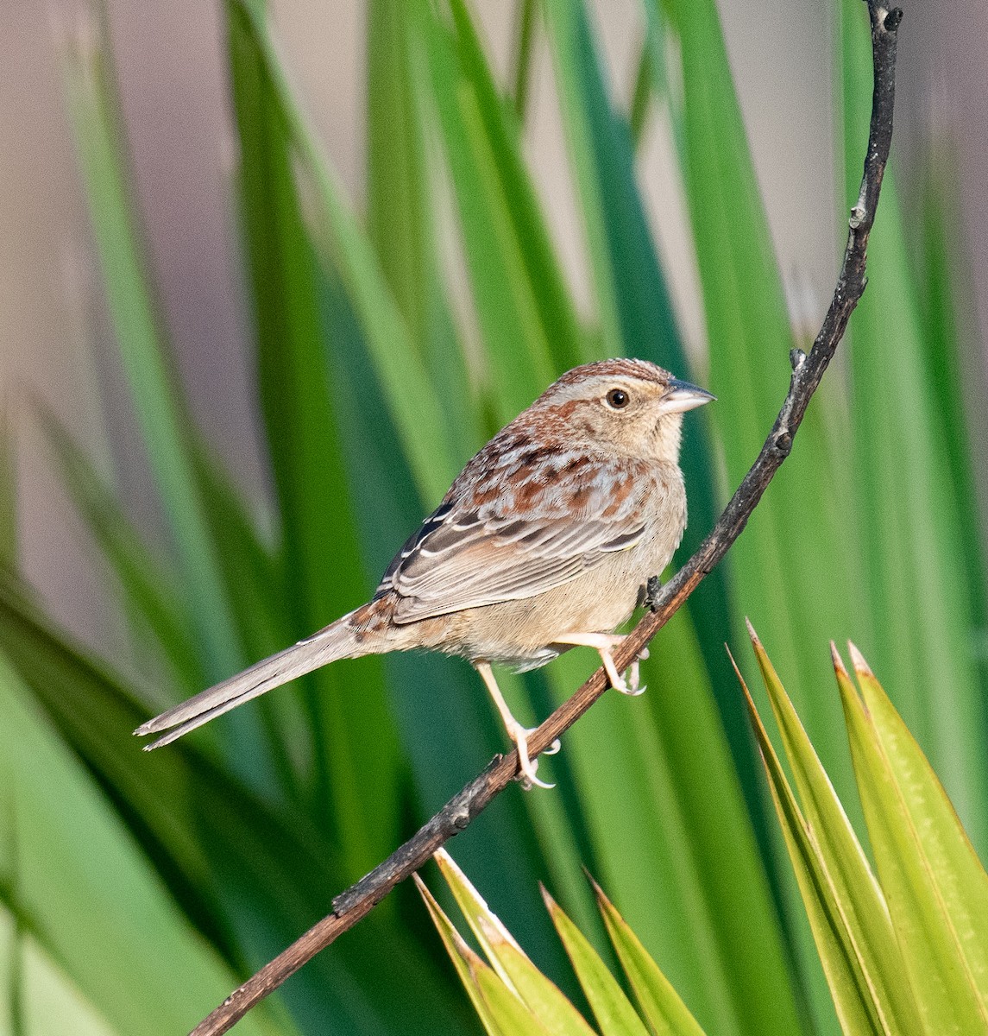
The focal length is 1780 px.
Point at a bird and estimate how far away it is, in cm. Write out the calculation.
Location: (520, 548)
Edge pixels: (147, 747), (710, 399)
Size in the image = sqrt((710 - 147)^2 + (747 - 399)^2) = 662 px
Physical size: about 13.8 cm
Depth = focal length * physical size / size in the image = 1780 * 13.8 / 662 = 37.1 cm
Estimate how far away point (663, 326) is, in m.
0.42
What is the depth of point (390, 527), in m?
0.46
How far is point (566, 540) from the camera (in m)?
0.37
